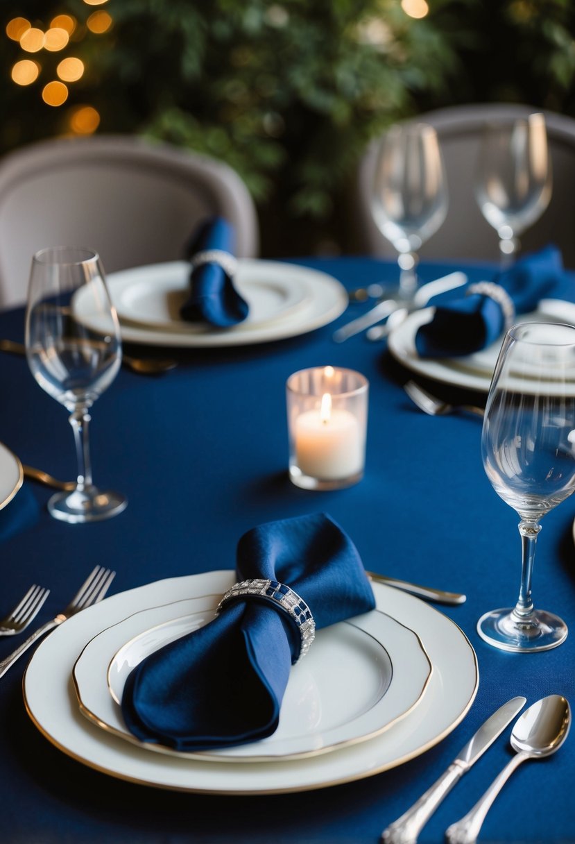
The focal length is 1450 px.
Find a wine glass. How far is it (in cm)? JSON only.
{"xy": [74, 358], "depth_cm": 112.9}
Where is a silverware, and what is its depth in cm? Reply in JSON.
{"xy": [395, 305], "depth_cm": 159.3}
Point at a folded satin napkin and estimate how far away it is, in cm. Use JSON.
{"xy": [247, 642], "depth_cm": 84.1}
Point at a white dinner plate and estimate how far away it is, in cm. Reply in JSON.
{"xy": [253, 777], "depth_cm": 78.4}
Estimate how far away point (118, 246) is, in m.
2.21
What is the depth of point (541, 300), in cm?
151.7
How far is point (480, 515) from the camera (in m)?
1.09
